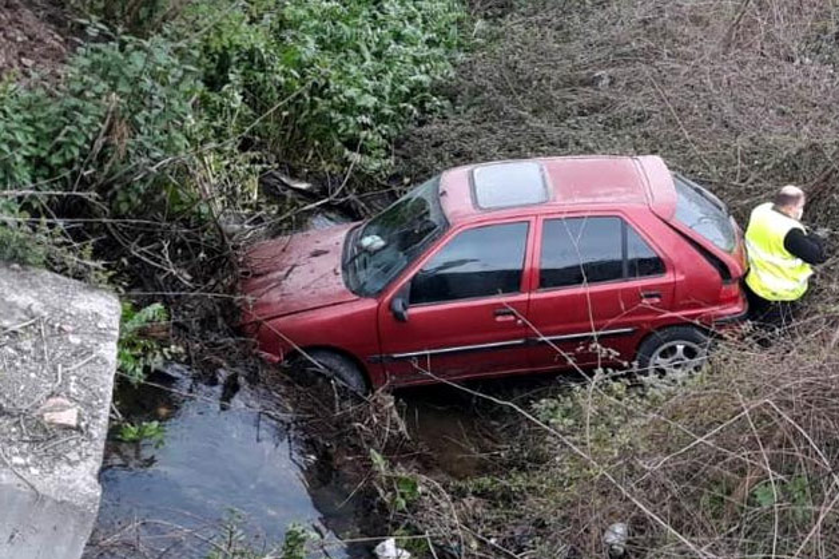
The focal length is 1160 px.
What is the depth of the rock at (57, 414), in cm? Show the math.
Edges: (40, 412), (79, 412)
Actual size ≈ 16.9 cm
Size in the image = 79 - 40 = 39 px
Distance from the camera = focal length × actual size / size in the image = 1160 × 16.9 / 39 = 502.7 cm
